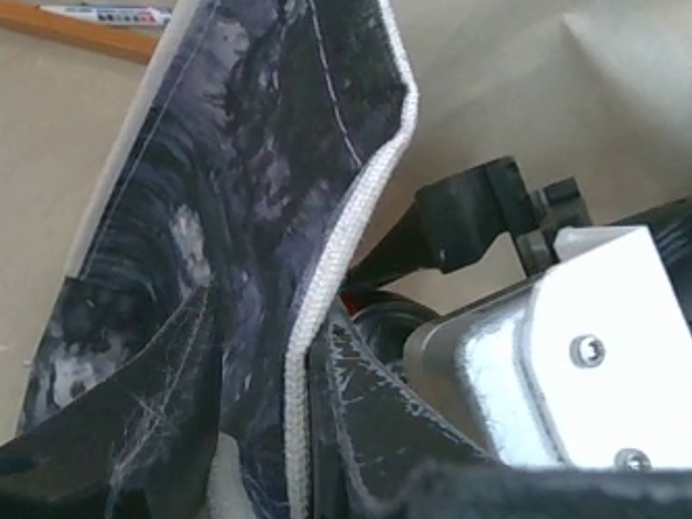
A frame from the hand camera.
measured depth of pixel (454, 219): 20.7cm
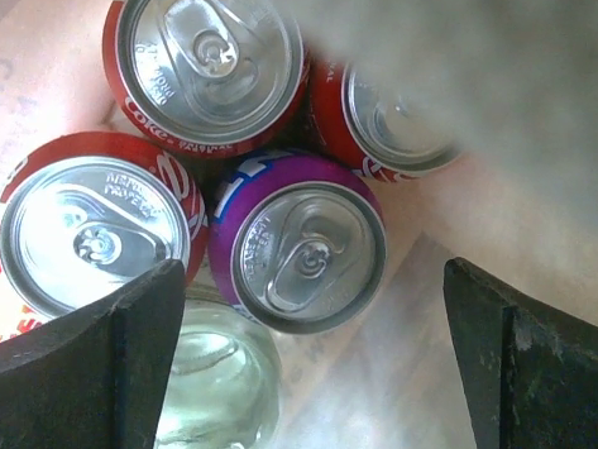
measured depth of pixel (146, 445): 11.7cm
